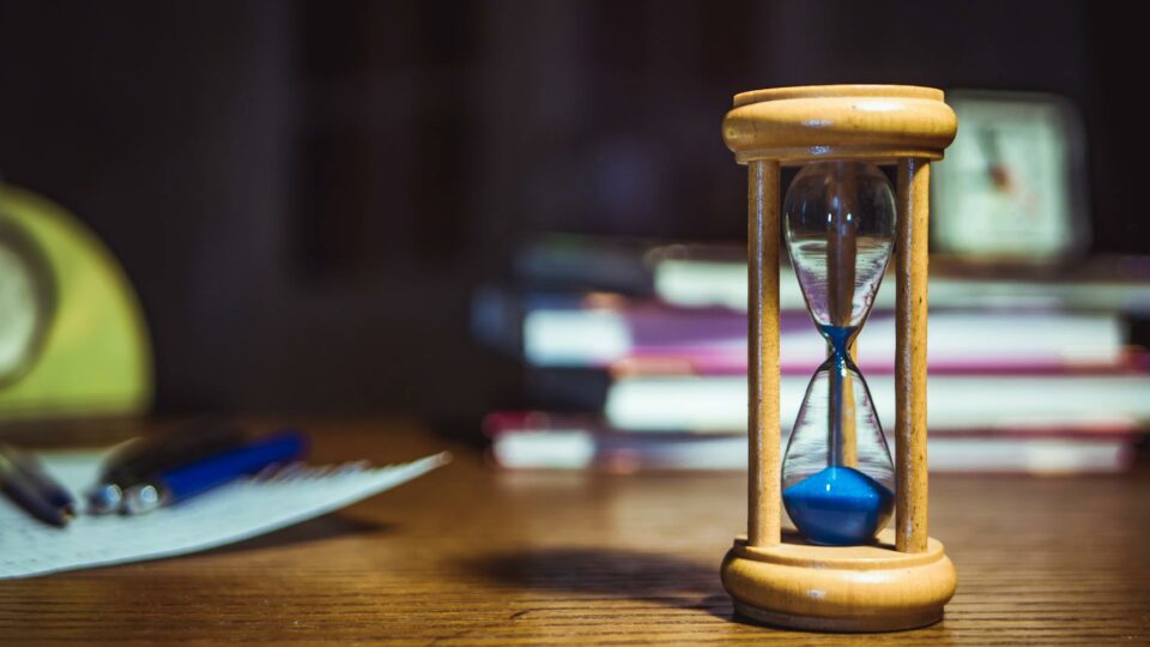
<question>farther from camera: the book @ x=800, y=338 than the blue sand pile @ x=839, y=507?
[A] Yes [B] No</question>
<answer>[A] Yes</answer>
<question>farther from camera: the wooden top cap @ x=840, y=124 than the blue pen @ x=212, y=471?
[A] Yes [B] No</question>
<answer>[B] No</answer>
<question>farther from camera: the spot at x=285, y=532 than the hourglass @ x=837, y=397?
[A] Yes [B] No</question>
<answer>[A] Yes</answer>
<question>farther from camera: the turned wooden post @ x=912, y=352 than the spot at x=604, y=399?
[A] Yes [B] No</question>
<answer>[B] No</answer>
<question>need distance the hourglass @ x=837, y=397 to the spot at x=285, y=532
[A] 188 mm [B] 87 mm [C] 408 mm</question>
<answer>[A] 188 mm</answer>
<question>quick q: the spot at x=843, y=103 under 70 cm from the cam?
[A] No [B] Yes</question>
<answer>[B] Yes</answer>
